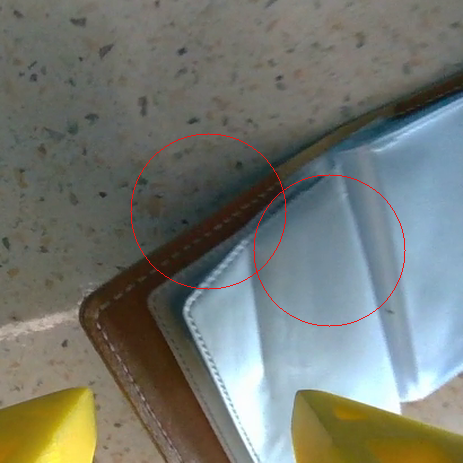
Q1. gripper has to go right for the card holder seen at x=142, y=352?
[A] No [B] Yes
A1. A

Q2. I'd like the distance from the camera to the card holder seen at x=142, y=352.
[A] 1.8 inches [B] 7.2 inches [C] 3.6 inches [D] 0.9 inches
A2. C

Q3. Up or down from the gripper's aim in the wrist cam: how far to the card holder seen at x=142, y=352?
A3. up: 0.5 inches

